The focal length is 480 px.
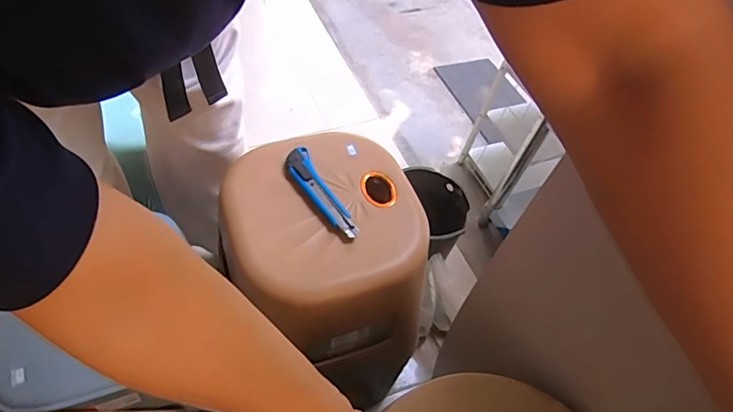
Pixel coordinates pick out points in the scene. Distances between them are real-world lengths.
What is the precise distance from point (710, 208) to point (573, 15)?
0.104 meters

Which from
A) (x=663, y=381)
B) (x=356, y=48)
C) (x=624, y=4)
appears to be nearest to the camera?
(x=624, y=4)

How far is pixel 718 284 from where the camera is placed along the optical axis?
0.229m

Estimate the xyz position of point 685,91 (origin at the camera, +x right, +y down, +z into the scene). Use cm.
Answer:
(13.4, -4.9, 21.5)

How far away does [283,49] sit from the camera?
180.3 centimetres

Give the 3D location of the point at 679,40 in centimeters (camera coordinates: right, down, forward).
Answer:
(13.1, -7.0, 21.3)

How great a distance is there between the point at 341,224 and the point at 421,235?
10.9 cm

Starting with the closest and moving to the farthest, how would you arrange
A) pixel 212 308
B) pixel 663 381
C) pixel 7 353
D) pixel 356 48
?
pixel 212 308, pixel 663 381, pixel 7 353, pixel 356 48

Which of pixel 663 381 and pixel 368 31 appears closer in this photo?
pixel 663 381

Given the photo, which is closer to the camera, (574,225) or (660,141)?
(660,141)

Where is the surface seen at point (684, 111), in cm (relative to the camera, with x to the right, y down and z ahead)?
(13.5, -4.1, 21.8)

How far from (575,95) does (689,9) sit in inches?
2.09

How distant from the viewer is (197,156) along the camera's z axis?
763 mm

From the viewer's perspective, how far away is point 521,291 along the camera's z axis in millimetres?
657

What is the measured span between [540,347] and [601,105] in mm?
480

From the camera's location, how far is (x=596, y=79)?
0.228 metres

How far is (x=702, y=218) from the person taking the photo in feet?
0.745

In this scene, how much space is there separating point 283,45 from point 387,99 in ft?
1.569

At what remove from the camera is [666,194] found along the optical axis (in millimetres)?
231

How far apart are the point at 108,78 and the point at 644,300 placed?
544 mm

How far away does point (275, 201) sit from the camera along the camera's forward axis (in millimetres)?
648

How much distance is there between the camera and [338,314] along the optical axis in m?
0.643

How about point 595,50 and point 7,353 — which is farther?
point 7,353
